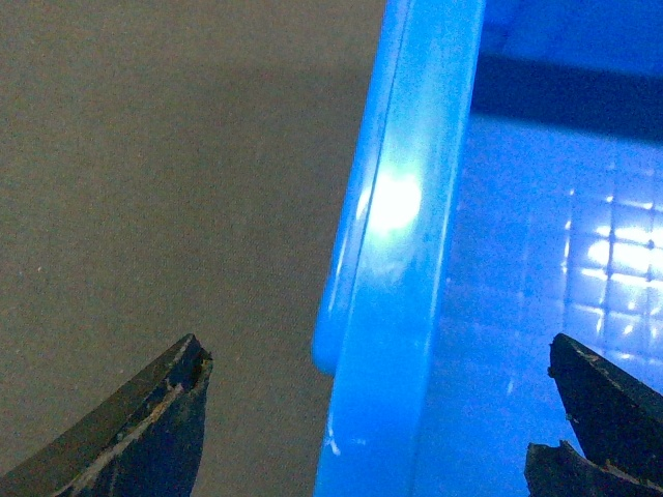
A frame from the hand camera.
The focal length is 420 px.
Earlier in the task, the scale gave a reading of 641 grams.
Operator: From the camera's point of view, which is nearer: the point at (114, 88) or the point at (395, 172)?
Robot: the point at (395, 172)
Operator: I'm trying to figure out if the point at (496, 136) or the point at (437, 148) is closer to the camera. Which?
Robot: the point at (437, 148)
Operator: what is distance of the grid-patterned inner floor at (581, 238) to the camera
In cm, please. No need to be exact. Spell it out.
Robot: twenty-three centimetres
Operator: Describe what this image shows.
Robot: Two dark, textured gripper fingers are held over the rim of a shiny blue plastic container that rests on a brownish-grey surface.
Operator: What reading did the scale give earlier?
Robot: 641 grams
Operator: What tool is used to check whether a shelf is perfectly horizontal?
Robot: A spirit level
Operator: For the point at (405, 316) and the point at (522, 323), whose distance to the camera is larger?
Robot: the point at (522, 323)
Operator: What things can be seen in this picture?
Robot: A blue plastic container with a grid-patterned inside, a plain brownish-grey surface, and two dark gripper fingers.
